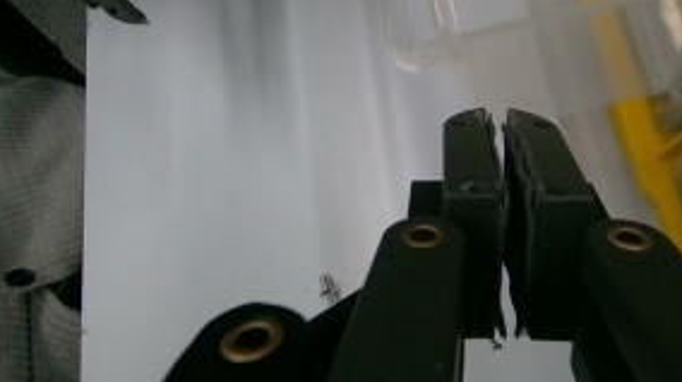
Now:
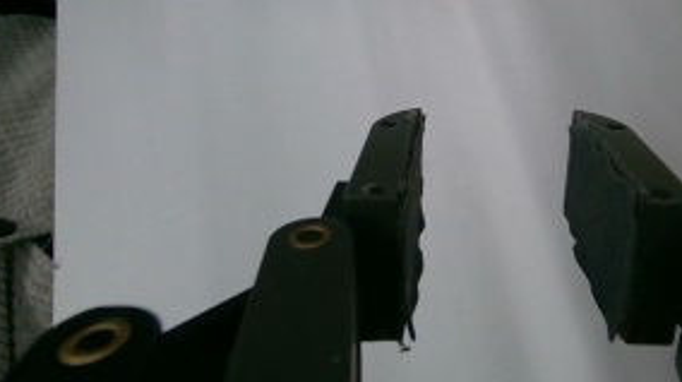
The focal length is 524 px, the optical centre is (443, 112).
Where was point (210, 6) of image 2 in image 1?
[206, 142]
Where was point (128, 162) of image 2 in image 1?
[139, 259]
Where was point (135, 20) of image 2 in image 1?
[148, 144]
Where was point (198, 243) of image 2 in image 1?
[188, 327]
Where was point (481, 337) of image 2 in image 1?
out of view
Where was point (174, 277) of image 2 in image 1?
[169, 349]
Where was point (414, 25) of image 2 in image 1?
[351, 185]
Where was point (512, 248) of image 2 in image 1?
hidden
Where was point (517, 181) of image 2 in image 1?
hidden
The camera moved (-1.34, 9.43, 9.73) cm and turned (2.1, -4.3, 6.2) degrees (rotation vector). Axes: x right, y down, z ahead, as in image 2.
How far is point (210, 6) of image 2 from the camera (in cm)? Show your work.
In image 1: (206, 142)
Lens distortion: small
Corrected for the turn = (206, 142) rotated by (-2.1, 4.3, -6.2) degrees = (257, 183)
Disparity in y = 183 - 6 = 177 px
Pixels from centre = 183 - 112 = 71 px
Depth = (focal length * move down - pixels from centre * move ahead) / disparity = (524 * 9.43 - 71 * 9.73) / 177 = (4941.32 - 690.83) / 177 = 4250.49 / 177 = 24.0 cm
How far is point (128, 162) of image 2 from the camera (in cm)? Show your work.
In image 1: (139, 259)
Lens distortion: small
Corrected for the turn = (139, 259) rotated by (-2.1, 4.3, -6.2) degrees = (204, 303)
Disparity in y = 303 - 162 = 141 px
Pixels from centre = 303 - 112 = 191 px
Depth = (focal length * move down - pixels from centre * move ahead) / disparity = (524 * 9.43 - 191 * 9.73) / 141 = (4941.32 - 1858.43) / 141 = 3082.89 / 141 = 21.9 cm
